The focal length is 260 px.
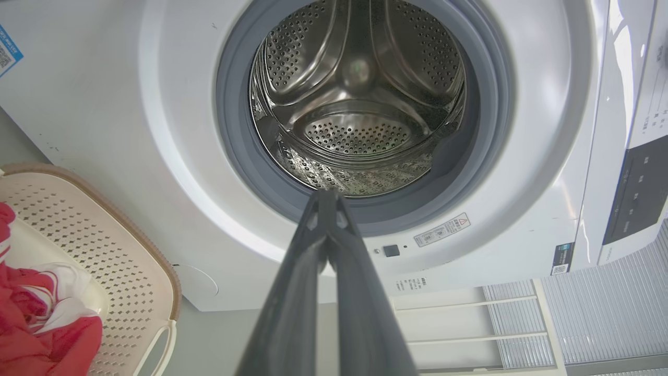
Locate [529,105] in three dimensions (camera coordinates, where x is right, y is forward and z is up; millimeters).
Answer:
(211, 271, 82)

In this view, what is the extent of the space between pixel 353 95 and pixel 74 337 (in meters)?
0.684

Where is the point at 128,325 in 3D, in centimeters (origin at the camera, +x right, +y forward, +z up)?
(-32.3, 39.7, -22.8)

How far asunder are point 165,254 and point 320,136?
1.538 ft

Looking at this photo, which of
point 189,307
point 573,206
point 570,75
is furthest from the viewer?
point 189,307

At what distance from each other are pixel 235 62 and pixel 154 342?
41.2cm

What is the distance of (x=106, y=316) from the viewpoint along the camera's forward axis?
0.413m

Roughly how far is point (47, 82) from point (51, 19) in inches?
3.38

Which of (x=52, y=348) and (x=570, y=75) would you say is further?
(x=52, y=348)

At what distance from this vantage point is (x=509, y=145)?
11.71 inches

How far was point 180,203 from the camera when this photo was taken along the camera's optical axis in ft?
1.269

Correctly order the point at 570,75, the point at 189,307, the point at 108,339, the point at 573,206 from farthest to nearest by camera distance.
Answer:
the point at 189,307, the point at 108,339, the point at 573,206, the point at 570,75

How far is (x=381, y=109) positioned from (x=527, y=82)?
440 millimetres

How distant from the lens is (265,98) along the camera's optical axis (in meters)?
0.695

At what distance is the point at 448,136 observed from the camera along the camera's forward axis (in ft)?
1.212

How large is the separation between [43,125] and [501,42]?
0.584m

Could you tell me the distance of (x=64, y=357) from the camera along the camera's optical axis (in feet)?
1.013

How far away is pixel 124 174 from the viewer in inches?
14.59

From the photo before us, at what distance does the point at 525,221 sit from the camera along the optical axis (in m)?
0.332

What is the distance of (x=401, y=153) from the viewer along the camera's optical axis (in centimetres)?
75.5

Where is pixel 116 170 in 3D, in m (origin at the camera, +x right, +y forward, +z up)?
(-0.313, 0.368, 0.016)

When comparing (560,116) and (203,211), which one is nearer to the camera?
(560,116)

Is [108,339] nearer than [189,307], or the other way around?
[108,339]
